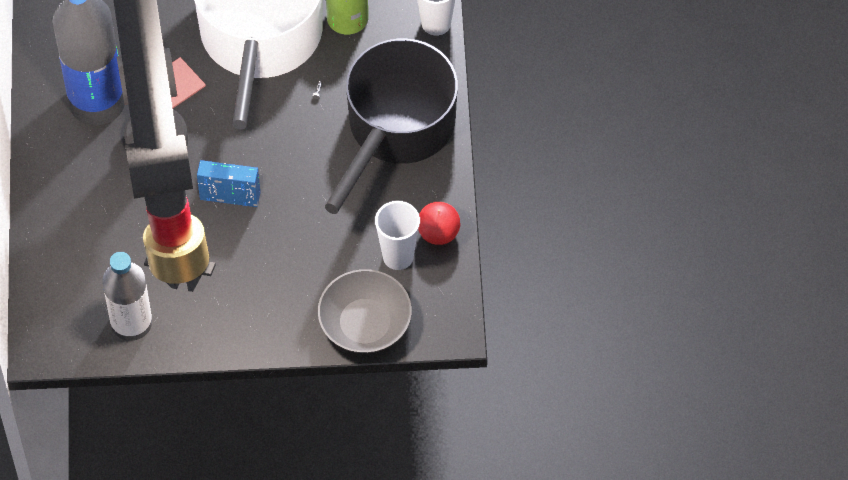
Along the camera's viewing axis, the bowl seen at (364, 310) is 15 feet out.
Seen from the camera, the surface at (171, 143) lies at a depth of 14 feet.
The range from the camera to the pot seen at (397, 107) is 16 feet.
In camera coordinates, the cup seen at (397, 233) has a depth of 15 feet.
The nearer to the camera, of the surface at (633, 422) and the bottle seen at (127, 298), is the bottle seen at (127, 298).
